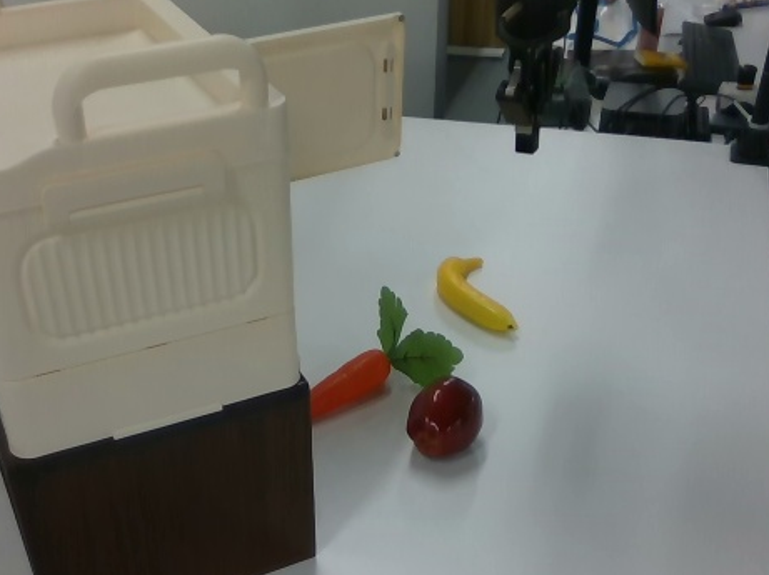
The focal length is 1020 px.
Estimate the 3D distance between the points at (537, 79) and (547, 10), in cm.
7.5
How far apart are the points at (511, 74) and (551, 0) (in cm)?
7.8
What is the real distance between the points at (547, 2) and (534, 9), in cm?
1.3
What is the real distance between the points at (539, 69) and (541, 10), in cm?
6.5
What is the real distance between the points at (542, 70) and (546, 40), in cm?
3.7
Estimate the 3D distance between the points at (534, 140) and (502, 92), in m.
0.094
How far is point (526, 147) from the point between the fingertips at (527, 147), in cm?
1.7
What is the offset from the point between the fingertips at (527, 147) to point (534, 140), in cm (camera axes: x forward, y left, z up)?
-1.9, -0.3, 0.3
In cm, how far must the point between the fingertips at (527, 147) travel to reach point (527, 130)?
3.2
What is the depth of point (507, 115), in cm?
104.8
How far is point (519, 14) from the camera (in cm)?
97.7
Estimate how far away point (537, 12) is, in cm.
97.2
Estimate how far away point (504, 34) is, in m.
1.002
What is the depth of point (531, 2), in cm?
96.7
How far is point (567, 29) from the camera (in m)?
0.999
